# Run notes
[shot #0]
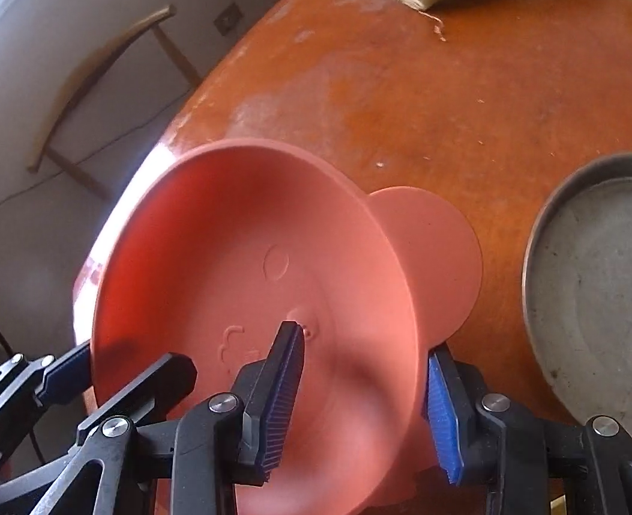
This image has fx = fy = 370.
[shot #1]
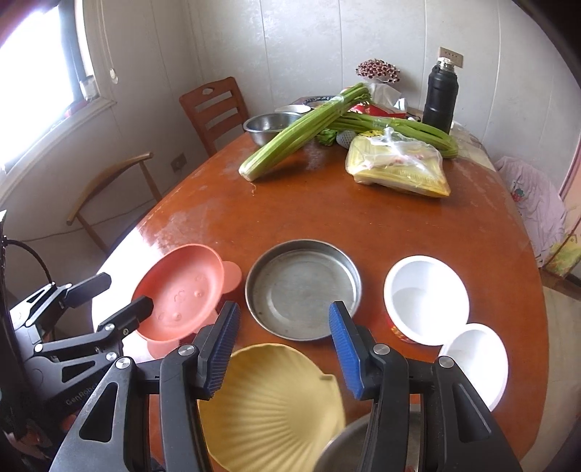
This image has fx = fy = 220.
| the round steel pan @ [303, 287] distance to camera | 281 mm. |
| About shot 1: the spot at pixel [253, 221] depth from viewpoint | 370 mm. |
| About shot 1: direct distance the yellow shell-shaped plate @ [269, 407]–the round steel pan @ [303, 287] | 152 mm. |
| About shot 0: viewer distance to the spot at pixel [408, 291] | 102 mm. |
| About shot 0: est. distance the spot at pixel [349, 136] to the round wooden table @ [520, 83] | 117 mm. |
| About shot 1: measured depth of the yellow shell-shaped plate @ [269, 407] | 181 mm. |
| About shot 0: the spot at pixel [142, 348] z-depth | 151 mm. |
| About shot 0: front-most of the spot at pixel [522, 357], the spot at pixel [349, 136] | The spot at pixel [522, 357]. |
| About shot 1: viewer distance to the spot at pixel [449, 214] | 348 mm. |
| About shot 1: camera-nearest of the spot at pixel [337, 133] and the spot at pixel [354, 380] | The spot at pixel [354, 380]. |
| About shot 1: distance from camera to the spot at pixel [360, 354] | 74 mm. |
